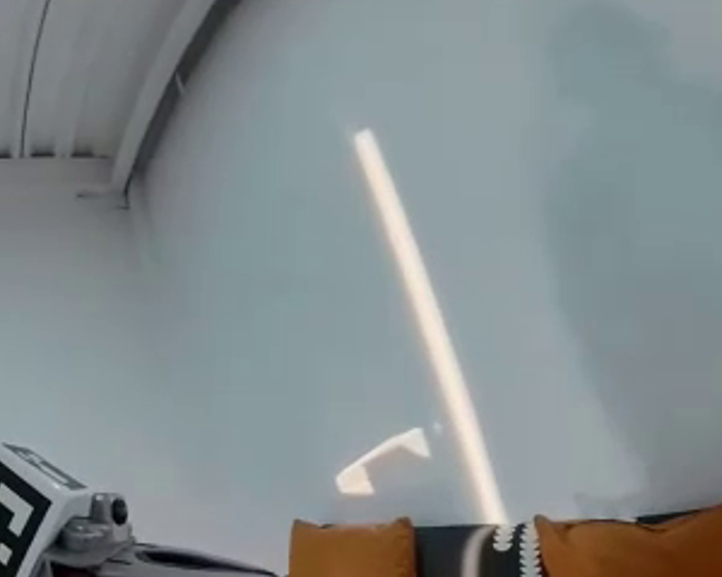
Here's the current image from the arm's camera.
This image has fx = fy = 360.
Question: From the camera's point of view, which is nearer: point 217,284 or point 626,477?
Answer: point 626,477

Question: Given point 90,318 and point 234,491, return the one closer to the camera.
Answer: point 234,491

Question: Could you estimate how far point 694,152 is from the camera? Give it in centimetres. Number only.
Answer: 45

Question: Tell me the distance from the camera to point 222,470. Give it in centimetres. Number only.
Answer: 147

Question: Estimate the camera's range to point 441,412. Give it in centimetres. Number only.
Answer: 75

Question: How far are point 217,284 and point 694,152 from each other? Give it in centimetres. Number only.
Answer: 143

Question: Find the real distance, not the image one, between point 222,470 and point 234,491. Give it in centimetres. Number only.
Answer: 11

